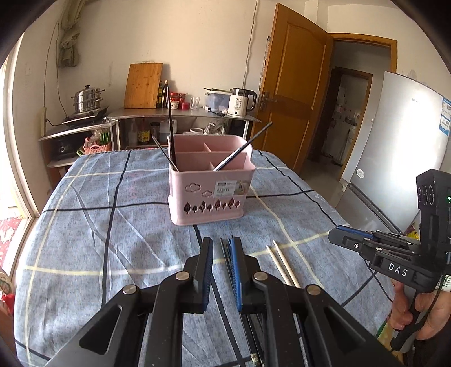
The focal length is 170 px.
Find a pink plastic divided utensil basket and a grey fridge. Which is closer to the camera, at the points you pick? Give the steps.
Pink plastic divided utensil basket: pixel (202, 195), depth: about 29.7 cm
Grey fridge: pixel (367, 199), depth: about 74.3 cm
Depths: 29.7 < 74.3
Closer to the camera: pink plastic divided utensil basket
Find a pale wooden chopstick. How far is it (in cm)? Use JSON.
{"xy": [284, 260], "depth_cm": 27.6}
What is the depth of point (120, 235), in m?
0.262
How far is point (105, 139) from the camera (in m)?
1.029
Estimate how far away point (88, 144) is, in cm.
97.4
